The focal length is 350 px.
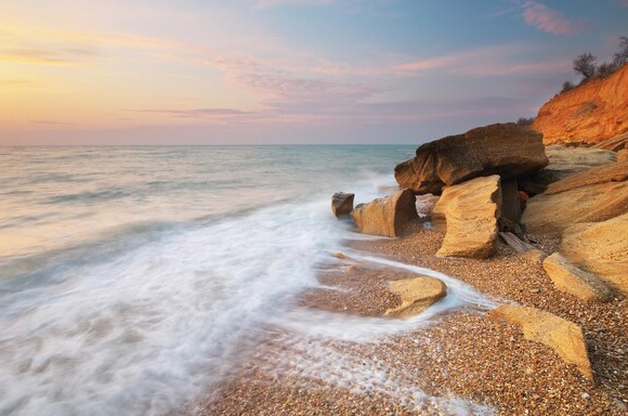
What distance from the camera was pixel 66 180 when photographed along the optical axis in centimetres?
1932

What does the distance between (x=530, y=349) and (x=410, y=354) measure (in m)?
1.01

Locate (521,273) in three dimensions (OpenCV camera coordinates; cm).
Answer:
(280, 88, 473)

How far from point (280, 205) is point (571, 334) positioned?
11.3 meters

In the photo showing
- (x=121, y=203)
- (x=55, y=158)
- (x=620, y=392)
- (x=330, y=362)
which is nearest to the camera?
(x=620, y=392)

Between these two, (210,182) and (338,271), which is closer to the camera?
(338,271)

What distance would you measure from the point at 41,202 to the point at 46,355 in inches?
459

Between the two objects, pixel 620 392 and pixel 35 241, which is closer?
pixel 620 392

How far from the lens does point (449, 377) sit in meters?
2.91

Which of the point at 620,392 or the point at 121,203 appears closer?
the point at 620,392

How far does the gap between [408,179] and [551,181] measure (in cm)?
317

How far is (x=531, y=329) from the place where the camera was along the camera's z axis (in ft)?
10.7

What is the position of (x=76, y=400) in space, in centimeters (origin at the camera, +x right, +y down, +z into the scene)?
(-221, 179, 326)

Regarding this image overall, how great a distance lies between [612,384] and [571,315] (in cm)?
113

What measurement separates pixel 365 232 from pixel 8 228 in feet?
30.7

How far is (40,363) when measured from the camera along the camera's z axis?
3.86 m

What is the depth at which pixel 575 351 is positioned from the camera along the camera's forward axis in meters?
2.80

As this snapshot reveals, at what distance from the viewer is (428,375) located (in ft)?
9.76

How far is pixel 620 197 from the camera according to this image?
572 cm

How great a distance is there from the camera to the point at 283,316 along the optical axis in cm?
452

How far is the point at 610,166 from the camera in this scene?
6.76 metres

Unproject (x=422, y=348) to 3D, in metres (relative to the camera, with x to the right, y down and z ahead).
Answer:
(1.05, 1.35, 3.37)

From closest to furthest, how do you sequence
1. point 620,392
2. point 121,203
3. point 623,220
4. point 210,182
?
point 620,392 < point 623,220 < point 121,203 < point 210,182
